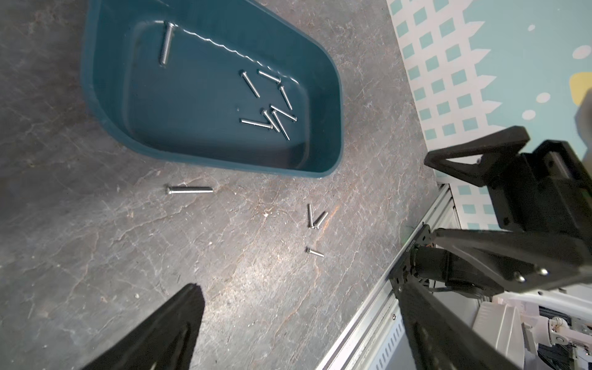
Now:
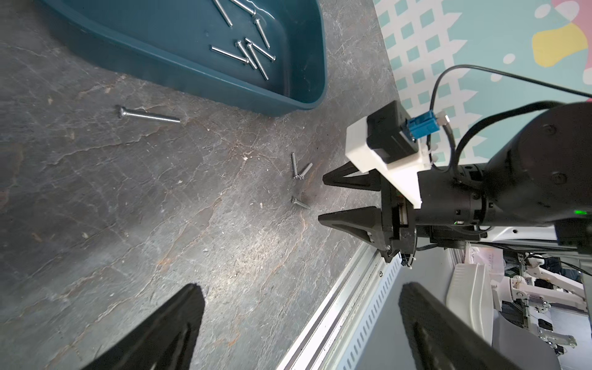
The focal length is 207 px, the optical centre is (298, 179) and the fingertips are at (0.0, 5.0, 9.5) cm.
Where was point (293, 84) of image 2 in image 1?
[312, 139]
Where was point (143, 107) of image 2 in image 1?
[184, 182]
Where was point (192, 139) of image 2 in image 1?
[222, 204]
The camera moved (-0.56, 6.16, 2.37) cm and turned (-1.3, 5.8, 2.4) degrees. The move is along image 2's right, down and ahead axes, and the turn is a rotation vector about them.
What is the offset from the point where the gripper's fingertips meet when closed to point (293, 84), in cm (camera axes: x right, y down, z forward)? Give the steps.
Match in image 1: (312, 139)
Lens distortion: small
With the camera's turn undone = (312, 139) rotated by (1.3, -5.8, -2.4) degrees = (289, 134)
Parallax in y = 134 − 84 = 50 px
Pixels from centre = 134 − 179 = -45 px
Depth = (focal length × move down − pixels from centre × move ahead) ÷ parallax = (207 × 6.16 − (-45) × 2.37) ÷ 50 = (1275.12 − (-106.65)) ÷ 50 = 1381.77 ÷ 50 = 27.6 cm
Right of the camera ≈ -0.7 cm
Down from the camera ≈ -11.8 cm
From the fingertips = (right, down, depth) − fingertips = (-0.7, -11.8, 27.6) − (0.0, 5.0, 9.5) = (-0.7, -16.8, 18.1) cm
If I closed now, would that point be between the fingertips? no
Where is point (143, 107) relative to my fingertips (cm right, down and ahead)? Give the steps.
Match in image 1: (184, 182)
Lens distortion: small
With the camera's turn undone = (184, 182) rotated by (1.3, -5.8, -2.4) degrees = (155, 183)
Parallax in y = 183 − 107 = 76 px
Pixels from centre = 183 − 179 = 4 px
Depth = (focal length × move down − pixels from centre × move ahead) ÷ parallax = (207 × 6.16 − 4 × 2.37) ÷ 76 = (1275.12 − 9.48) ÷ 76 = 1265.64 ÷ 76 = 16.7 cm
Right of the camera ≈ -12.5 cm
Down from the camera ≈ -5.4 cm
From the fingertips = (right, down, depth) − fingertips = (-12.5, -5.4, 16.7) − (0.0, 5.0, 9.5) = (-12.5, -10.4, 7.2) cm
If I closed now, would that point be between the fingertips? no
